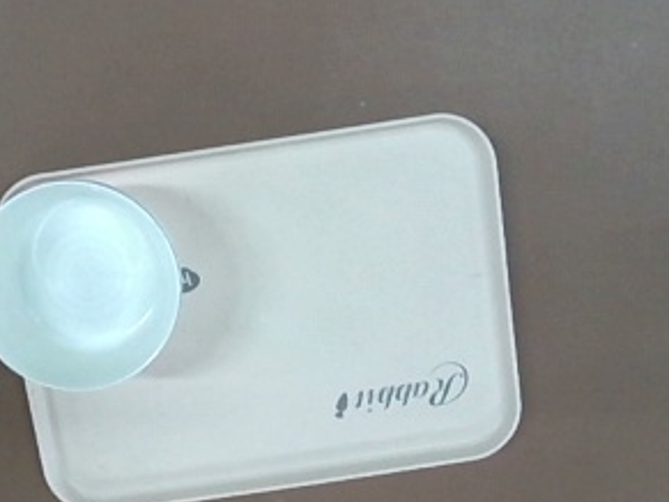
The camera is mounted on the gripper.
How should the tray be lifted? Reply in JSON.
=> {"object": "tray", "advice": "Grip the rim firmly and keep it level so nothing on it slides off."}
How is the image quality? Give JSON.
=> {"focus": "slightly soft", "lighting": "fairly even, with a bright patch at the left"}
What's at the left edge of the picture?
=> A pale blue round bowl
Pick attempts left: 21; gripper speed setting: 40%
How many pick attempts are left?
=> There are 21 pick attempts left.
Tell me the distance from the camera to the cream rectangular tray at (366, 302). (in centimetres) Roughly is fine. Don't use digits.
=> Fifty-six centimetres.
